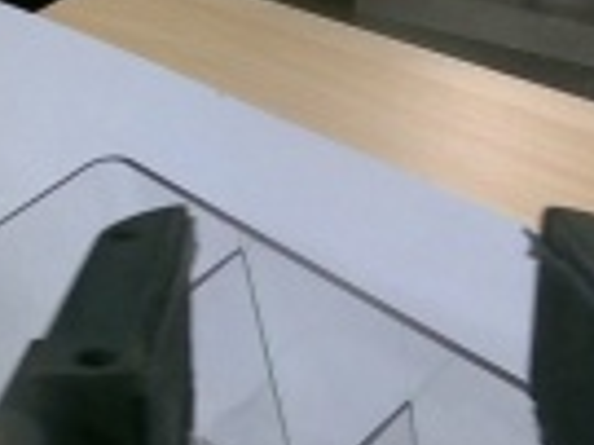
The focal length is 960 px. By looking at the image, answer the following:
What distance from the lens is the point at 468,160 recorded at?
0.38 metres

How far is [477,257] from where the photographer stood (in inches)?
12.22

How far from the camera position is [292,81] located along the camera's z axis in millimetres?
445

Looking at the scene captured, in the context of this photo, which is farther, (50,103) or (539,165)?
(50,103)

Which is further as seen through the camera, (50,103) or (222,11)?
(222,11)

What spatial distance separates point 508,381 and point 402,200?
0.19m

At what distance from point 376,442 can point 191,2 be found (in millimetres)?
395

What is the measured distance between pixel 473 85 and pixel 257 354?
0.828 ft

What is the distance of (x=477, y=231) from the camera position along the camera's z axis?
32.0cm

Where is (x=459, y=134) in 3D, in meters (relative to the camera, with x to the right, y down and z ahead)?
(0.068, -0.037, 0.398)

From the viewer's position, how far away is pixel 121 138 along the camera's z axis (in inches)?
15.36

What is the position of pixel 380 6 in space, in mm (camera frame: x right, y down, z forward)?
(161, -415, 1842)

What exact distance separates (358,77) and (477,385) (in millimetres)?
302

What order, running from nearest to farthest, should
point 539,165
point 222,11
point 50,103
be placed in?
point 539,165 → point 50,103 → point 222,11

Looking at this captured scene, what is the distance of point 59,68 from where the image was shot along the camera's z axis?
1.456 feet

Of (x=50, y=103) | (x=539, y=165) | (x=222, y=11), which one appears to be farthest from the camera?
(x=222, y=11)

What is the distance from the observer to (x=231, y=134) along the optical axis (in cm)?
38.2

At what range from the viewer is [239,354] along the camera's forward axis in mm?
201

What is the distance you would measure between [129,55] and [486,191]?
7.02 inches

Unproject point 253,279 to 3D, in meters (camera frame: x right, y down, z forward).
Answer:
(-0.009, 0.011, 0.190)

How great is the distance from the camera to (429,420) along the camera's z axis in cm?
16.8

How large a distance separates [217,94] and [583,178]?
153 mm
